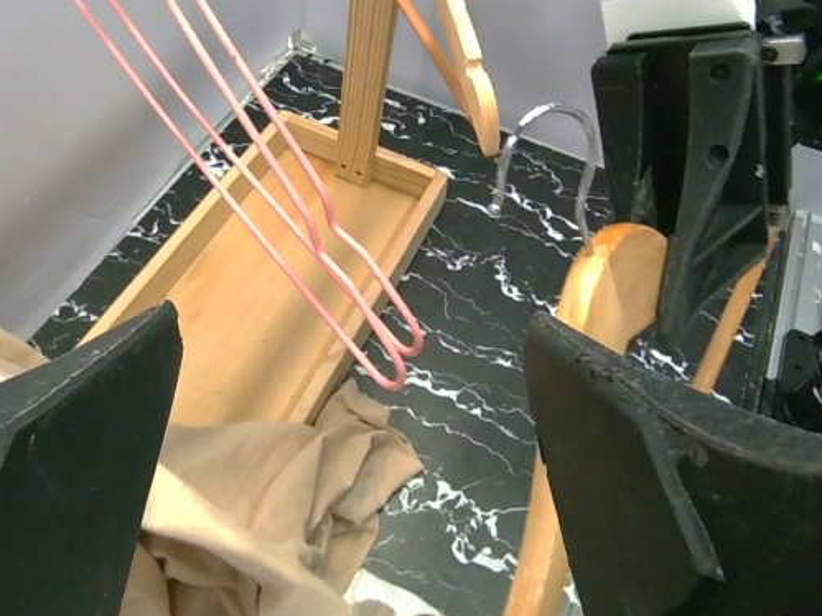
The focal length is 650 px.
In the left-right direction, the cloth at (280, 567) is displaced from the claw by 26mm to the left.
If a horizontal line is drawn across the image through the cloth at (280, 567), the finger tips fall above it.
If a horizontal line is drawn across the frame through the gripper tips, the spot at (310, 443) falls below it.
